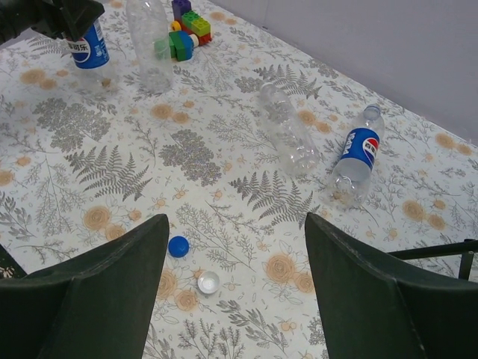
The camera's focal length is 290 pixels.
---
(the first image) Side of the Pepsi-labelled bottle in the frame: right.
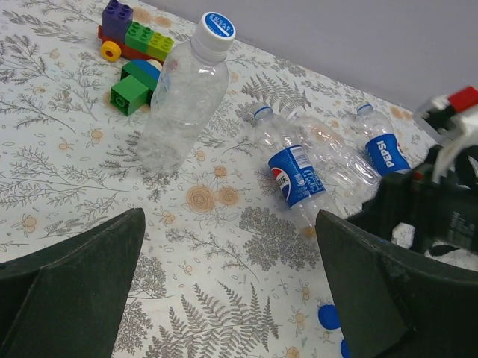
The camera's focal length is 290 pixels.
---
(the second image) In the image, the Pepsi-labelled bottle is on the right.
